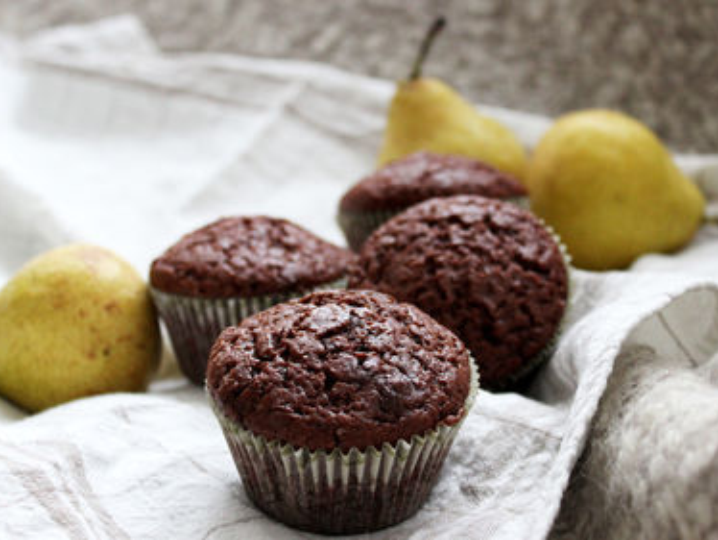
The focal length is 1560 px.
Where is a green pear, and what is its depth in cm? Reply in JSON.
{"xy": [54, 329], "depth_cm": 50.4}
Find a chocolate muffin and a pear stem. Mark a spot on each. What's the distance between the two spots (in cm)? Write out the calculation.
Chocolate muffin: pixel (340, 408), depth ~ 40.7 cm
Pear stem: pixel (427, 47), depth ~ 64.9 cm
Offset across the image ~ 13.3 cm
Depth offset = 64.9 - 40.7 = 24.2 cm
Straight-line distance = sqrt(offset across the image**2 + depth offset**2) = sqrt(13.3**2 + 24.2**2) = 27.6 cm
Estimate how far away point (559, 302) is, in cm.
48.6
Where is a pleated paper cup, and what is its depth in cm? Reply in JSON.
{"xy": [340, 477], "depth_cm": 41.0}
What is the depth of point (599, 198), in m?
0.582
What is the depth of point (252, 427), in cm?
41.0
